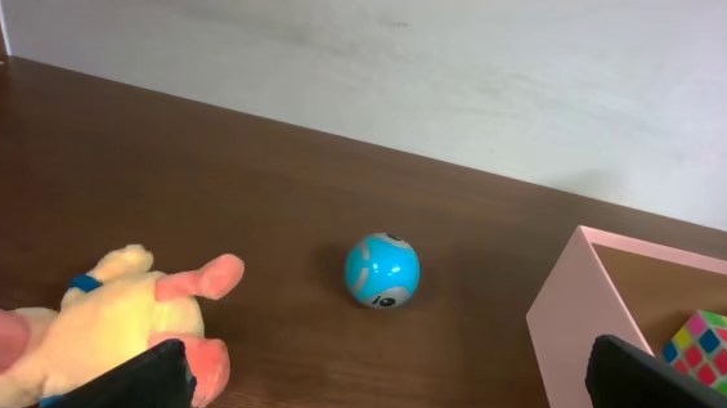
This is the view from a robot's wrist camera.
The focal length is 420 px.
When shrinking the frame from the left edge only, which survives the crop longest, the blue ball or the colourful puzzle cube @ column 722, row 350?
The colourful puzzle cube
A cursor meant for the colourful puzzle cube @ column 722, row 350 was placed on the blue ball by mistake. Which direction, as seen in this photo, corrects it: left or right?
Right
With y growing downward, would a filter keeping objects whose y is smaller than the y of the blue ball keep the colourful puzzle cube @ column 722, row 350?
No
